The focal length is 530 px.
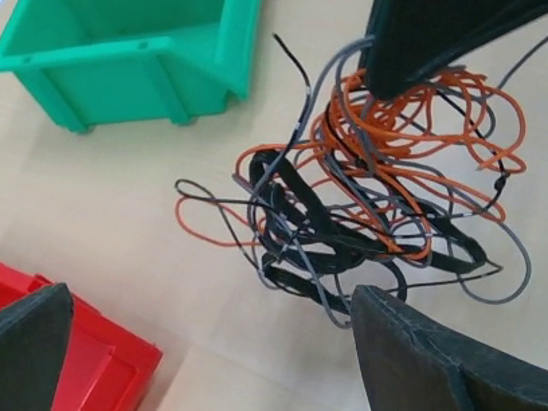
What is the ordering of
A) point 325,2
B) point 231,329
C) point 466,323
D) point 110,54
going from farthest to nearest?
point 325,2, point 110,54, point 231,329, point 466,323

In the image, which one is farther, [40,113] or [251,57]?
[40,113]

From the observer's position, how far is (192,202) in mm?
362

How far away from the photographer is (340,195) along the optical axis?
1.100 feet

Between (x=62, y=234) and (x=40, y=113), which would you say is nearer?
(x=62, y=234)

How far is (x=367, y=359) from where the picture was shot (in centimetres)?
13.5

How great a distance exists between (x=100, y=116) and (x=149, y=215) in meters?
0.102

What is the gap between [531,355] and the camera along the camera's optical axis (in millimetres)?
271

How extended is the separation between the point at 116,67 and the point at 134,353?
195 millimetres

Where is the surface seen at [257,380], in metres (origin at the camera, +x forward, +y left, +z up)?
(0.290, 0.010, -0.098)

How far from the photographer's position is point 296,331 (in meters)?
0.301

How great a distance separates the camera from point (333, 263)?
23.4cm

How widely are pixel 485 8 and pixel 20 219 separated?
1.135 ft

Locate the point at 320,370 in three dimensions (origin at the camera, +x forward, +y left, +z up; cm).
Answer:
(28.6, -2.5, -9.0)

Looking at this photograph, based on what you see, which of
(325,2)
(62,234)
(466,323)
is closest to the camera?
(466,323)

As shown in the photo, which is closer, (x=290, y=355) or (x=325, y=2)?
(x=290, y=355)

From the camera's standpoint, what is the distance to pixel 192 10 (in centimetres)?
44.0

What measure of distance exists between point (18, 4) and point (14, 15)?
12 millimetres

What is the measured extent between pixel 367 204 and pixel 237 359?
0.133 meters

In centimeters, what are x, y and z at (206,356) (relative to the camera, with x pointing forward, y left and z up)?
(30.2, 4.0, -8.9)

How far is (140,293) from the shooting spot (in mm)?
333

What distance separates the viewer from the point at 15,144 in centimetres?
43.2

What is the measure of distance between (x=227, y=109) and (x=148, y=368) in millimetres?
206
